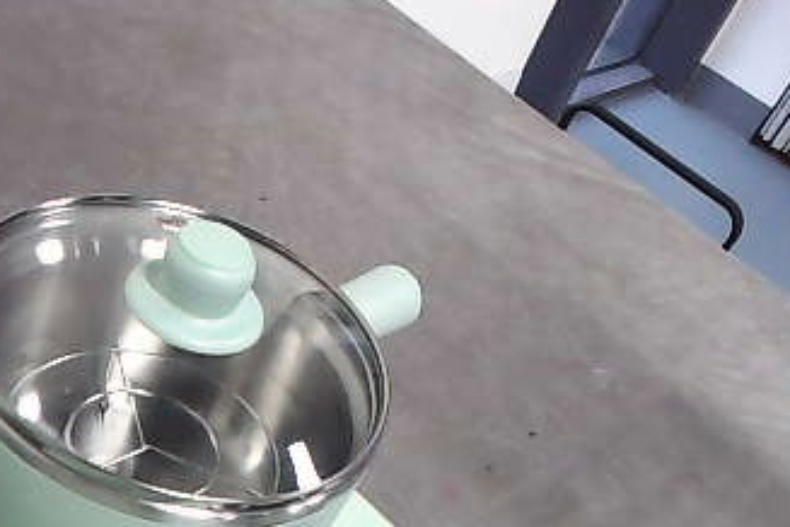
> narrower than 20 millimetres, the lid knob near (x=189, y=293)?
no
